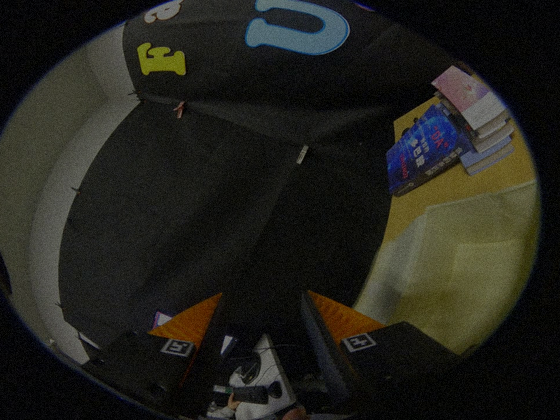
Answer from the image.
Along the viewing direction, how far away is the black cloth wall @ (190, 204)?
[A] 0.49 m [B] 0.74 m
[B] 0.74 m

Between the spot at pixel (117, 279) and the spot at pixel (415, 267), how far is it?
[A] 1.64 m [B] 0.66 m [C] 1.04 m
[C] 1.04 m

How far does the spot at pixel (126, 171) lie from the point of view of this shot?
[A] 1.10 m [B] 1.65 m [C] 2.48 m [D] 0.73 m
[D] 0.73 m

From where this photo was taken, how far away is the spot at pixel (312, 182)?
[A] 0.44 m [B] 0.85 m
[B] 0.85 m

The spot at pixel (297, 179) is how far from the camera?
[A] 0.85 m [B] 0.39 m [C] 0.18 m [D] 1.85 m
[A] 0.85 m

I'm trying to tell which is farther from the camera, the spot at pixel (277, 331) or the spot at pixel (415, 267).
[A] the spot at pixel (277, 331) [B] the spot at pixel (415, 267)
[A] the spot at pixel (277, 331)

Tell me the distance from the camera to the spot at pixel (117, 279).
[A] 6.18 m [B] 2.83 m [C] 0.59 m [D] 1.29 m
[C] 0.59 m

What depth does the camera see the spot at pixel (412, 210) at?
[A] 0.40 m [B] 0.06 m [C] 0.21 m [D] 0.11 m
[A] 0.40 m

